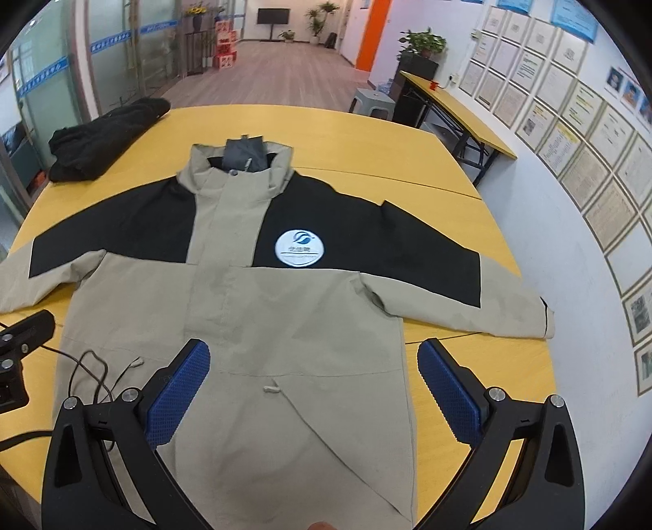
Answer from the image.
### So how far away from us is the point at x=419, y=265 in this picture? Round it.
45 centimetres

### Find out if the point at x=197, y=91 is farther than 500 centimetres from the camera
no

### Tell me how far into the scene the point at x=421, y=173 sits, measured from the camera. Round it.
66 centimetres

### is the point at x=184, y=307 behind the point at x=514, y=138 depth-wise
no

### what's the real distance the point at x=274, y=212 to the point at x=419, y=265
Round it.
29 centimetres

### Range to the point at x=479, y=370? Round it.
36 centimetres

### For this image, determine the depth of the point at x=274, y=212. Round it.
46 centimetres

